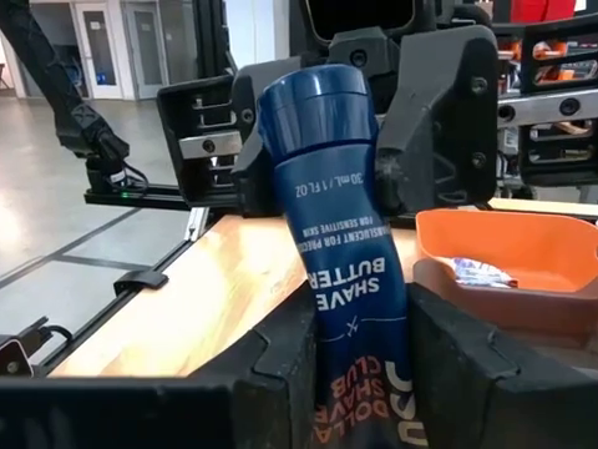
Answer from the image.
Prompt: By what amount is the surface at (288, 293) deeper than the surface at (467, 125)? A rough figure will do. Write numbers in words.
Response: three hundred forty-one millimetres

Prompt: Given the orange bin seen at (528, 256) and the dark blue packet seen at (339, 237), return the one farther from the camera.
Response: the orange bin

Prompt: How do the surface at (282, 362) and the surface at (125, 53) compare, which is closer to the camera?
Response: the surface at (282, 362)

